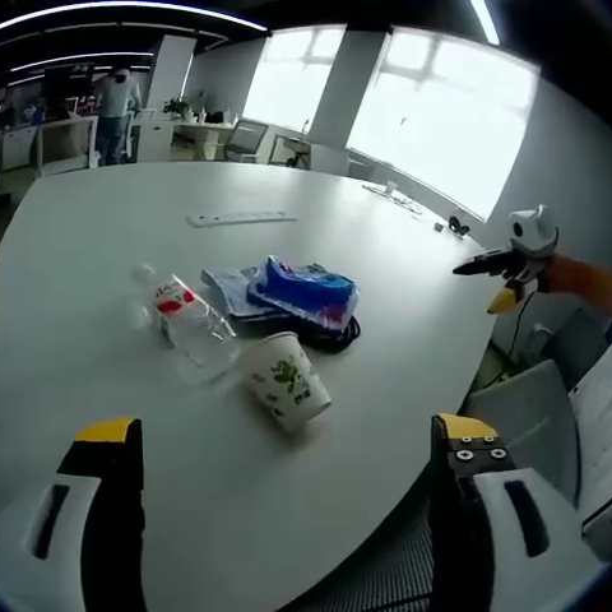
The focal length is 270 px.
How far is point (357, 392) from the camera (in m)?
0.313
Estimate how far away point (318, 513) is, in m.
0.188
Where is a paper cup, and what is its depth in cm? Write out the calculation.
Location: (277, 369)
Edge pixels: (261, 340), (305, 420)
Span in pixels = √((305 - 261)² + (420 - 340)²) = 91 px
True span ≈ 8.5 cm
Distance from the camera = focal length × true span / span in pixels = 270 × 8.5 / 91 = 25.2 cm
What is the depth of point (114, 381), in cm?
22.9
